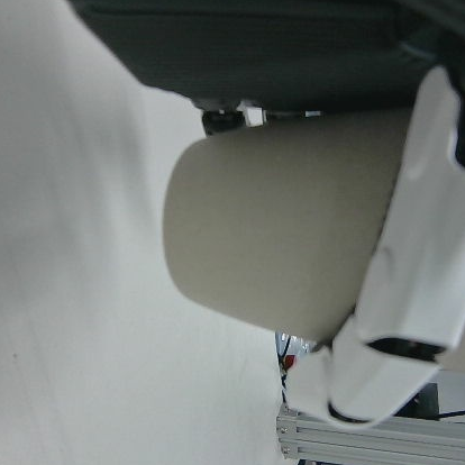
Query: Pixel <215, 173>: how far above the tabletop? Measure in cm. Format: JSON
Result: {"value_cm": 11.3}
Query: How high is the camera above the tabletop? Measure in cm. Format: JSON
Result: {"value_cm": 15.9}
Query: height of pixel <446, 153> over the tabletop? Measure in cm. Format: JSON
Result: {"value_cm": 16.4}
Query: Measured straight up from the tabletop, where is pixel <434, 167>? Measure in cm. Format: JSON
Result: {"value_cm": 16.2}
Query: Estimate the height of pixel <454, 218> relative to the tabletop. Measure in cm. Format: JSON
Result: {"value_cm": 16.5}
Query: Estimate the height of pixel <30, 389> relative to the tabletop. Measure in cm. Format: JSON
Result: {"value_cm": 0.0}
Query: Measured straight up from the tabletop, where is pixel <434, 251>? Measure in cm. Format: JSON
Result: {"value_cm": 16.3}
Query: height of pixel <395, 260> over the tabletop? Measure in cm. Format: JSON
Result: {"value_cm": 15.7}
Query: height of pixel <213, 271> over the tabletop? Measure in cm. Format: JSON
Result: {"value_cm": 11.3}
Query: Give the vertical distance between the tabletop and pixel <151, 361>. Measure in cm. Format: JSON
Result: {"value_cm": 0.0}
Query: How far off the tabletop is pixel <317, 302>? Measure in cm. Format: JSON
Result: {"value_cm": 14.0}
